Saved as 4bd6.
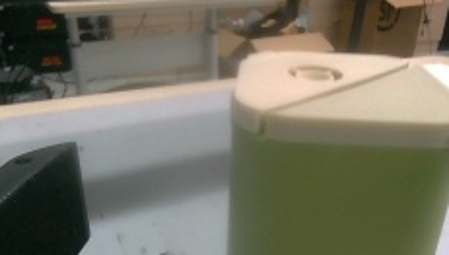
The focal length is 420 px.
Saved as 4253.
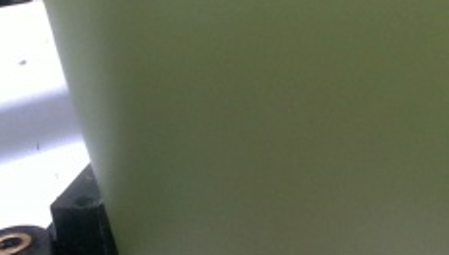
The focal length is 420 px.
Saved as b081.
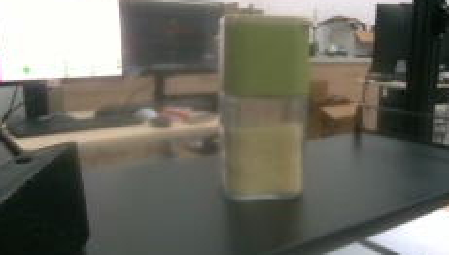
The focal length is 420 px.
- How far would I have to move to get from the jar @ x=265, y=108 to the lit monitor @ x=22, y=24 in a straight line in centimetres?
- ~142.1 cm
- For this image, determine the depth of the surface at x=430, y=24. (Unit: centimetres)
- ~142.5 cm
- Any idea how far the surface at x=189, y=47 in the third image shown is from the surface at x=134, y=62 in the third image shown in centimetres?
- ~26.0 cm
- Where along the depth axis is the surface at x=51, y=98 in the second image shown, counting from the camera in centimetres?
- ~24.9 cm
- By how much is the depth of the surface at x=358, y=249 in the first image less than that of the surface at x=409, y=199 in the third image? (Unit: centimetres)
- 18.7 cm
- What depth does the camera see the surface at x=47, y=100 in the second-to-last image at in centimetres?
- ~24.6 cm
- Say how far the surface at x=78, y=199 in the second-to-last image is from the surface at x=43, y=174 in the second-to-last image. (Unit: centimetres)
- ~13.1 cm
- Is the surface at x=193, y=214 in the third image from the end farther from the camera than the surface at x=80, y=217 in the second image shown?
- yes
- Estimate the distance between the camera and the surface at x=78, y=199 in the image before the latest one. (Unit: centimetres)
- ~7.7 cm
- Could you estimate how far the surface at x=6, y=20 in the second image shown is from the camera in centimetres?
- ~34.7 cm
